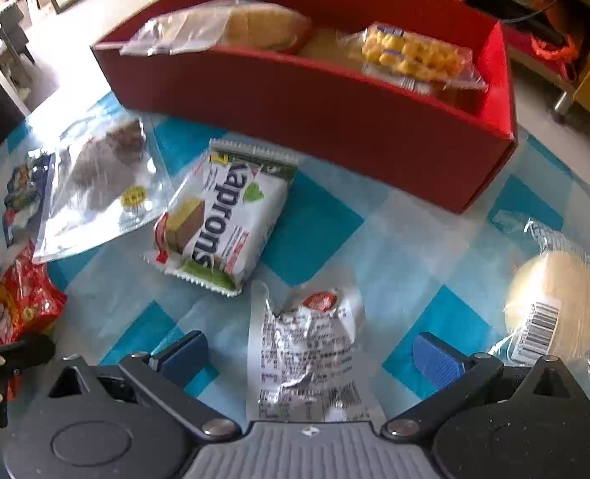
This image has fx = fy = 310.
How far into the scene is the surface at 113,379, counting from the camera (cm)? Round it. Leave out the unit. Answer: 7
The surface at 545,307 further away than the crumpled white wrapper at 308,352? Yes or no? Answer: No
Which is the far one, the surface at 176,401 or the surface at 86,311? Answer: surface at 86,311
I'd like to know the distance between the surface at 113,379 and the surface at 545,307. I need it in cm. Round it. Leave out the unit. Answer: 17
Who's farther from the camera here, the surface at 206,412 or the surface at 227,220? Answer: surface at 227,220
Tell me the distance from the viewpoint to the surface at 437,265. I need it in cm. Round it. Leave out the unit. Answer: 16
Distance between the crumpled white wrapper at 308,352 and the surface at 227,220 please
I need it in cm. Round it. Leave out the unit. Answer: 8
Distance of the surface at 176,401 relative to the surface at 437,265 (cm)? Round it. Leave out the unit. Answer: 15
